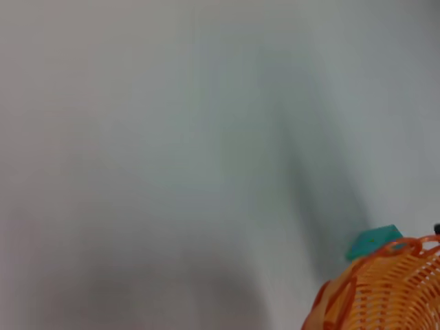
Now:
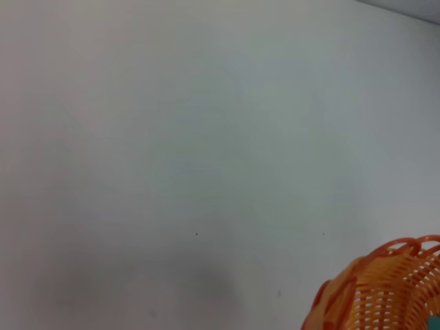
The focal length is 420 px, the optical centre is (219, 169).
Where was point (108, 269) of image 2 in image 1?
[113, 289]
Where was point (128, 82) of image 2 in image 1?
[122, 104]
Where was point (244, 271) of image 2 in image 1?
[250, 279]
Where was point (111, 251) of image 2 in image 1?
[116, 271]
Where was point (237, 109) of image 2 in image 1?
[233, 119]
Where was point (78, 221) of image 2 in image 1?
[81, 245]
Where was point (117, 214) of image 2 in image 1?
[119, 234]
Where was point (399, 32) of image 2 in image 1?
[400, 20]
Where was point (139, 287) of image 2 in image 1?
[146, 303]
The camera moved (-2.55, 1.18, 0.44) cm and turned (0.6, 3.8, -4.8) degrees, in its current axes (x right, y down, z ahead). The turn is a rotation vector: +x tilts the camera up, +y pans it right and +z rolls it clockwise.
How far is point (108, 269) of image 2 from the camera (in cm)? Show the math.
In image 1: (113, 289)
Lens distortion: small
Without the rotation = (113, 289) rotated by (-0.6, -3.8, 4.8) degrees = (72, 286)
Disparity in x = 72 - 108 = -36 px
Pixels from centre = 72 - 219 = -147 px
Depth = (focal length × move right - pixels from centre × move ahead) / disparity = (420 × (-2.55) - (-147) × 0.44) / (-36) = (-1071 - (-64.68)) / (-36) = -1006.32 / (-36) = 28.0 cm
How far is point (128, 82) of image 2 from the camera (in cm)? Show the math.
In image 1: (122, 104)
Lens distortion: small
Without the rotation = (122, 104) rotated by (-0.6, -3.8, 4.8) degrees = (98, 98)
Disparity in x = 98 - 128 = -30 px
Pixels from centre = 98 - 219 = -121 px
Depth = (focal length × move right - pixels from centre × move ahead) / disparity = (420 × (-2.55) - (-121) × 0.44) / (-30) = (-1071 - (-53.24)) / (-30) = -1017.76 / (-30) = 33.9 cm
